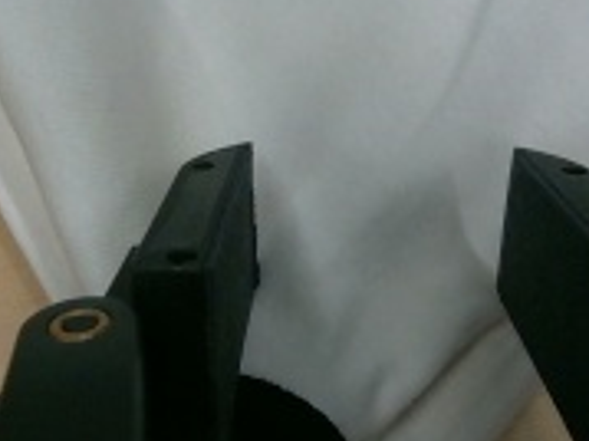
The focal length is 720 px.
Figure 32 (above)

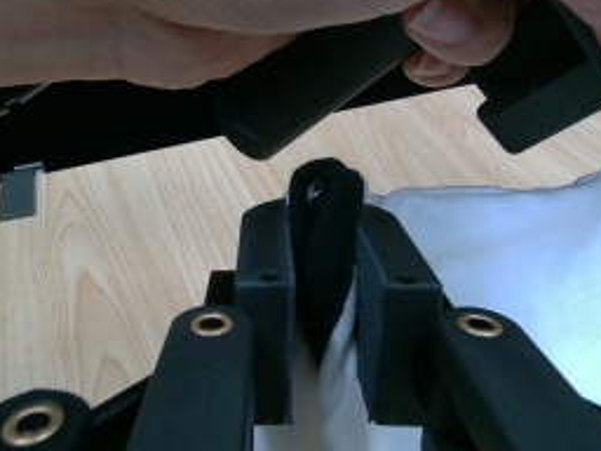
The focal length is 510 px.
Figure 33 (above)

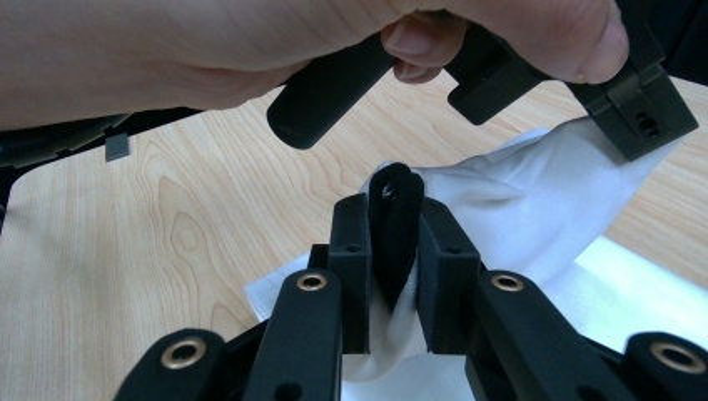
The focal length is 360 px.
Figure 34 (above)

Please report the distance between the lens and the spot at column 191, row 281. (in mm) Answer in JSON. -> {"value_mm": 229}
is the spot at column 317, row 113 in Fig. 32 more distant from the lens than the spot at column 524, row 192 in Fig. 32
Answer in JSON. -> {"value": true}
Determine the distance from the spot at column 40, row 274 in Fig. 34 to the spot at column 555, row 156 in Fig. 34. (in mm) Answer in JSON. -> {"value_mm": 313}
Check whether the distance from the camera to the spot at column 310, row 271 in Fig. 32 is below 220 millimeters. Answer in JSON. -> {"value": true}
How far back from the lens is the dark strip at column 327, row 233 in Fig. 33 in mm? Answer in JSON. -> {"value_mm": 112}
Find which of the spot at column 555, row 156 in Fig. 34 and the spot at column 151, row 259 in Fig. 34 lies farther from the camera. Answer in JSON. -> {"value": "spot at column 151, row 259 in Fig. 34"}
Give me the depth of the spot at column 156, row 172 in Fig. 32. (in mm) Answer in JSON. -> {"value_mm": 102}
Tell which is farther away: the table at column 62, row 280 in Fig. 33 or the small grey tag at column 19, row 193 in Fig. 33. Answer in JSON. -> {"value": "small grey tag"}
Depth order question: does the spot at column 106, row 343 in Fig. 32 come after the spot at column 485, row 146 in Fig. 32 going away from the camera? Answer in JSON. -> {"value": false}
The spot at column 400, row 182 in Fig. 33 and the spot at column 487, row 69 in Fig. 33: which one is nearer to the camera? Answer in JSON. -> {"value": "spot at column 487, row 69 in Fig. 33"}
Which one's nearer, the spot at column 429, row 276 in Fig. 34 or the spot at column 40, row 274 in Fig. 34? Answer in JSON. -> {"value": "spot at column 429, row 276 in Fig. 34"}
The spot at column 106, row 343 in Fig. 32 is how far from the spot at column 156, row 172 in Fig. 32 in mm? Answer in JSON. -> {"value_mm": 41}
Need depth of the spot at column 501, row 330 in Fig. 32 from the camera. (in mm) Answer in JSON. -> {"value_mm": 97}
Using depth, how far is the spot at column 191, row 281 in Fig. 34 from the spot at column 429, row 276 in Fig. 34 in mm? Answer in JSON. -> {"value_mm": 195}
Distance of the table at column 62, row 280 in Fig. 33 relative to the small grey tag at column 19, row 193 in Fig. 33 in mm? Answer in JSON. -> {"value_mm": 84}
